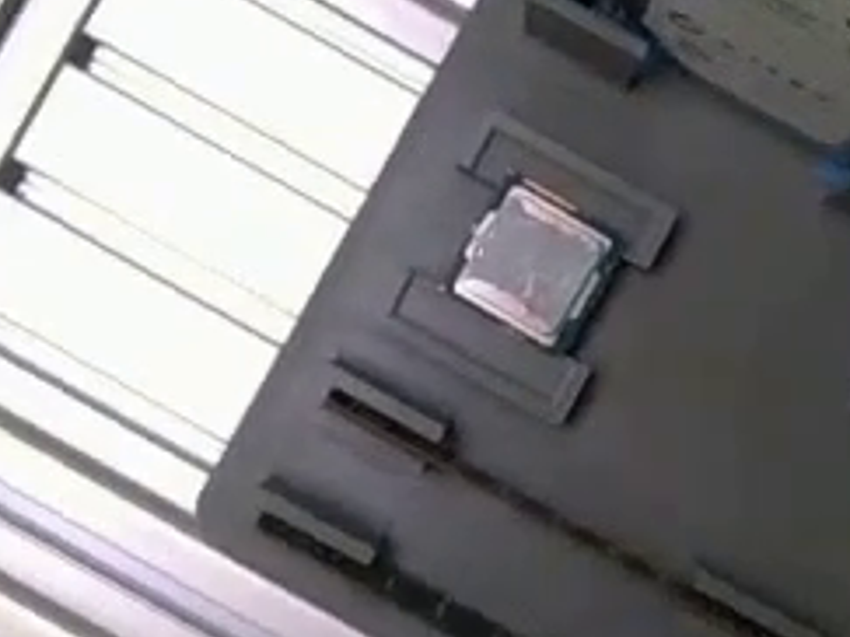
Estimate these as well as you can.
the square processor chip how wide 0.036 meters.
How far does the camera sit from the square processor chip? 0.359 meters.
